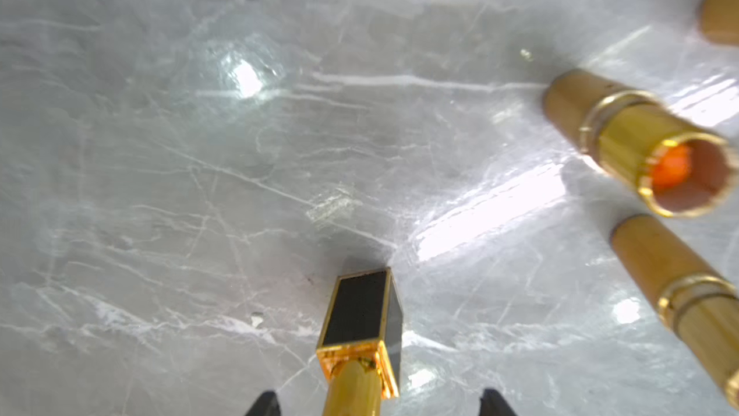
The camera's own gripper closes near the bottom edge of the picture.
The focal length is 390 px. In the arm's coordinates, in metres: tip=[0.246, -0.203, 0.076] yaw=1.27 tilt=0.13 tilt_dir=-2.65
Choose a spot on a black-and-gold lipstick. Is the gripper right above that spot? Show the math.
Black-and-gold lipstick: pixel (359, 367)
Spot straight below the gripper: (394, 293)
Offset right in the image ≈ -0.009 m
Offset up in the image ≈ -0.009 m
Image right, in the arm's axes = (cos(yaw), sin(yaw)) = (cos(1.27), sin(1.27)) = (0.296, 0.955)
Image up, in the arm's axes = (-sin(yaw), cos(yaw)) = (-0.955, 0.296)
Move = offset right × image right + offset up × image up = -0.009 × (0.296, 0.955) + (-0.009) × (-0.955, 0.296) = (0.006, -0.011) m
Target = tip + move = (0.246, -0.203) + (0.006, -0.011) = (0.252, -0.214) m
Distance to move = √(0.006² + (-0.011)²) = 0.013 m
Lined up (within 0.02 m)? 0.013 < 0.02, so yes
